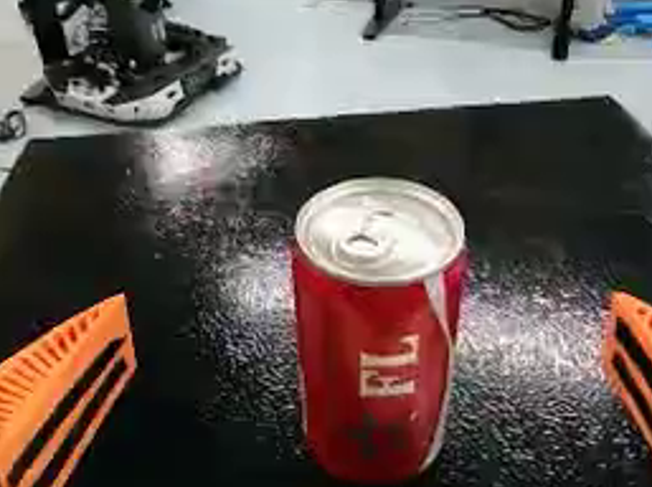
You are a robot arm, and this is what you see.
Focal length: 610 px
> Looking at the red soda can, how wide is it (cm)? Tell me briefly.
Best guess: 5.4 cm.
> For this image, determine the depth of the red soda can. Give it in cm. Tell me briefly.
Looks like 19.5 cm.
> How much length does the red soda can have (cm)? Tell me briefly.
Approximately 11.3 cm.
